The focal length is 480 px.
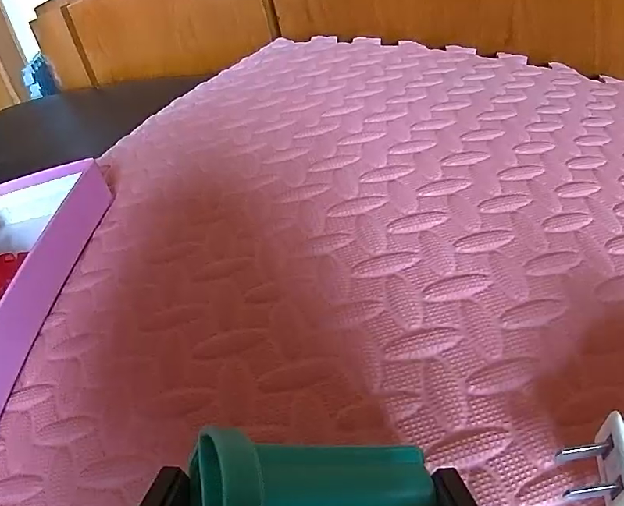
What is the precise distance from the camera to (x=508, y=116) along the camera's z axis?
280 millimetres

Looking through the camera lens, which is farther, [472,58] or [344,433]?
[472,58]

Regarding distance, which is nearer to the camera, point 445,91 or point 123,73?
point 445,91

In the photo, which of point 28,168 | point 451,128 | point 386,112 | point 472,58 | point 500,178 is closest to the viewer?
point 500,178

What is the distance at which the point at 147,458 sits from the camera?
0.142 meters

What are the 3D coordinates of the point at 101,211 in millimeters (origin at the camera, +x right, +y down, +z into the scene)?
(-119, -27, 257)

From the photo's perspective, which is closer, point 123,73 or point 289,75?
point 289,75

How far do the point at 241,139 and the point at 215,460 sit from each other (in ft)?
0.785

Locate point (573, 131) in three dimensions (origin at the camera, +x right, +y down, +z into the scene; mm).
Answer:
(159, -82, 262)

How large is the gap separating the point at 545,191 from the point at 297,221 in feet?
0.402

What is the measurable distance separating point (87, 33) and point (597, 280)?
0.739 m

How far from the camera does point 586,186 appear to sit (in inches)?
8.59

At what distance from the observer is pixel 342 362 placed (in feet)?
0.528

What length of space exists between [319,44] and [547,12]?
0.693 ft

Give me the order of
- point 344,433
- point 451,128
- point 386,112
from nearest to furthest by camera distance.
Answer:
point 344,433
point 451,128
point 386,112

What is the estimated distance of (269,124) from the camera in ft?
1.020

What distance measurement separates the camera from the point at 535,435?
0.129m

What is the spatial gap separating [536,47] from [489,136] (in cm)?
16.8

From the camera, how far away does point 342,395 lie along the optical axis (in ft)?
0.495

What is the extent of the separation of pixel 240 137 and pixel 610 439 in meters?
0.266

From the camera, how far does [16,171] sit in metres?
0.472

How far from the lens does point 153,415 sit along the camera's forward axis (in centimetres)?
15.5

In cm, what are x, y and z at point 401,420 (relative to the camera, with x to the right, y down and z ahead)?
(2.8, 5.1, 14.1)
